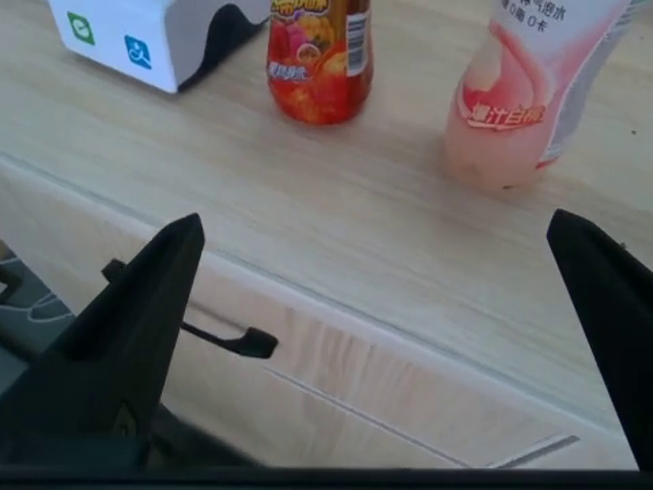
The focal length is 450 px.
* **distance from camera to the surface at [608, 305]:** 0.09 m
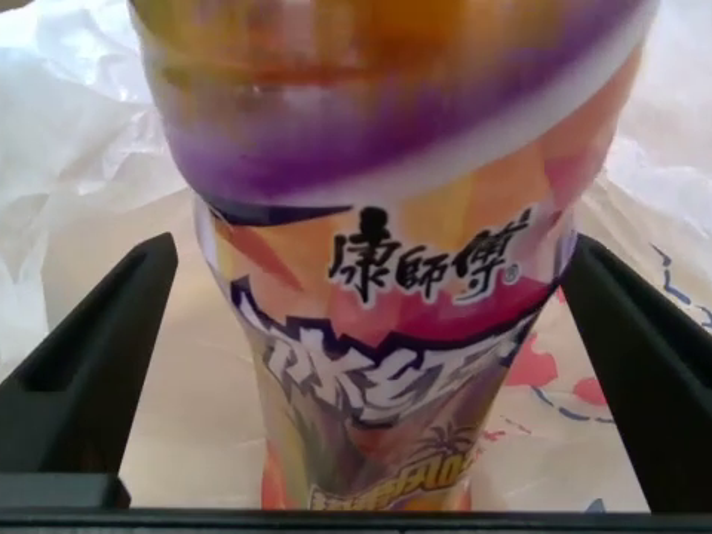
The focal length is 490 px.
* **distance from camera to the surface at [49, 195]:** 0.14 m
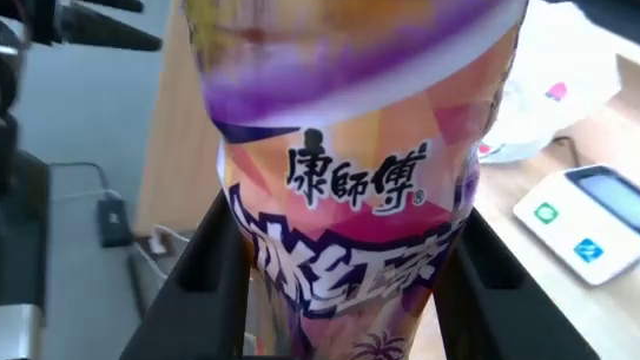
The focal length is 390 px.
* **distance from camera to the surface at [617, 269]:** 0.34 m
